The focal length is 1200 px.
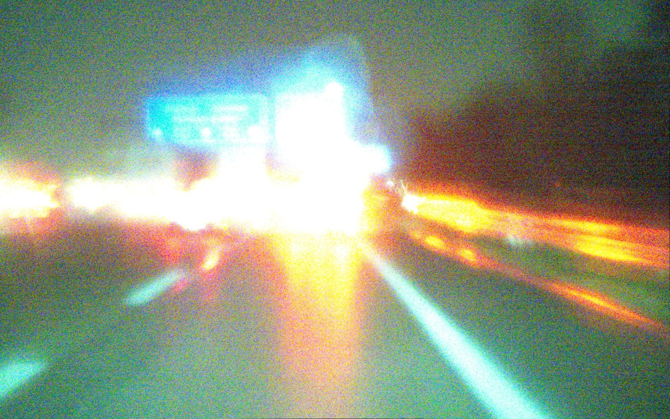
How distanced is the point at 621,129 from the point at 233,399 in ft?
96.1

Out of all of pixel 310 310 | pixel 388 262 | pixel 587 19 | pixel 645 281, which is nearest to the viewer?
pixel 310 310

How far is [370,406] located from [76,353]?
369cm

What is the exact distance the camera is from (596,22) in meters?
37.6

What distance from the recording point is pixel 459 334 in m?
12.8

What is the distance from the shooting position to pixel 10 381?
948 cm

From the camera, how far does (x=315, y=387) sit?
30.1 feet

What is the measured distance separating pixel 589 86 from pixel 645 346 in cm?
2590

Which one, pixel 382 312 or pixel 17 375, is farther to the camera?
pixel 382 312

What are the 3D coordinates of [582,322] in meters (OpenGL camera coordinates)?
(2.83, -1.32, -13.54)

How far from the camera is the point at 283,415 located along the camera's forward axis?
8.05 metres

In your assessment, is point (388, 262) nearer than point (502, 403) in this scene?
No

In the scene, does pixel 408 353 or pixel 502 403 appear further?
pixel 408 353

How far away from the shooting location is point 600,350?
37.6 feet

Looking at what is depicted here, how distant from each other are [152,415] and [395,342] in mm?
4339

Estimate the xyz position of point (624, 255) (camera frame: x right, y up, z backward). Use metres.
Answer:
(4.82, -0.82, -19.77)

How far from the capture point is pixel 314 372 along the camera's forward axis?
32.5ft

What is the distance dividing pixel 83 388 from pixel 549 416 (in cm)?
352

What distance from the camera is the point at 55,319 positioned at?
13.8 meters

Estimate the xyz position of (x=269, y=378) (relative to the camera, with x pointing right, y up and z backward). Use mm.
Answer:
(-511, -1389, -9676)

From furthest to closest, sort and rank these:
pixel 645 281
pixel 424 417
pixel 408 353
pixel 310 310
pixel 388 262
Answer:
pixel 388 262 → pixel 645 281 → pixel 310 310 → pixel 408 353 → pixel 424 417

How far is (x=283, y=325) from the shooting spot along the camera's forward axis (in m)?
13.3

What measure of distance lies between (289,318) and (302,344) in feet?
6.48
